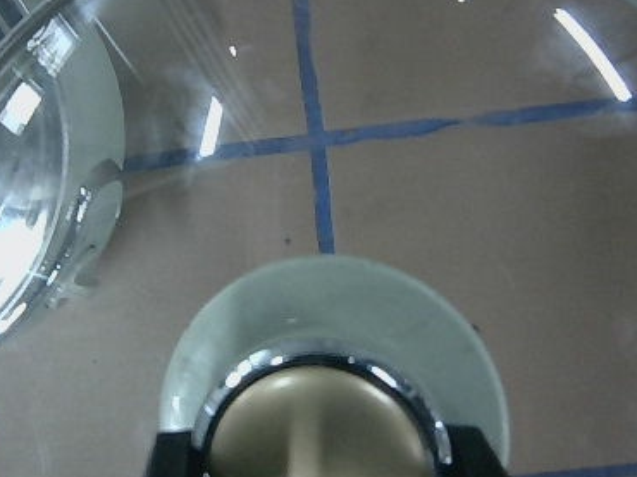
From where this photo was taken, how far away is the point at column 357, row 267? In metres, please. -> about 0.173 metres
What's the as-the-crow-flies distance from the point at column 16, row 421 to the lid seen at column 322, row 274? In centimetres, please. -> about 29.5 centimetres
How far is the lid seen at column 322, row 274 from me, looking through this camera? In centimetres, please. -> about 17.3 centimetres
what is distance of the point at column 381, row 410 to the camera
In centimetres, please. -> about 14.9 centimetres
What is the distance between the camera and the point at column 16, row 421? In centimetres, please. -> about 40.8 centimetres
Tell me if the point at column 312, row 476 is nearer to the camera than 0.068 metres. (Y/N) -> N
